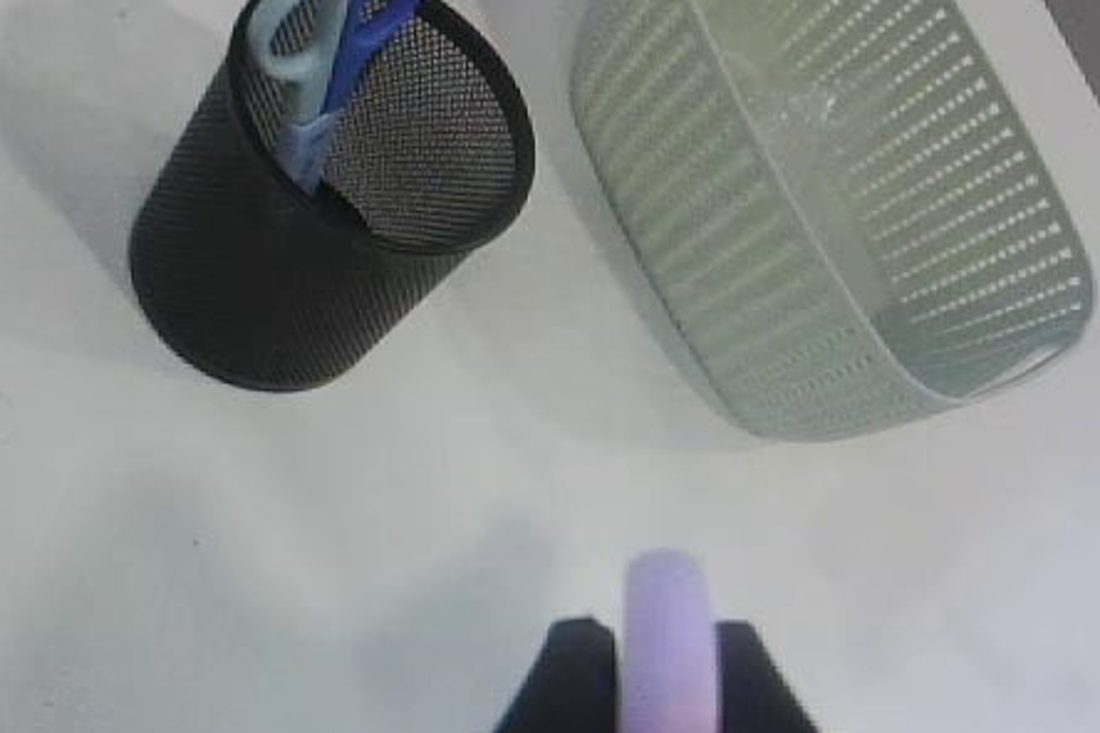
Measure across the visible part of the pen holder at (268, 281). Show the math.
Actual size ≈ 12.6 cm
Edge pixels: (240, 384), (437, 1)
Size in pixels = √((437 − 240)² + (384 − 1)²) = 431 px
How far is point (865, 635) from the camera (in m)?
0.48
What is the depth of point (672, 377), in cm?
46.9
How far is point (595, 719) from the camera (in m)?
0.10
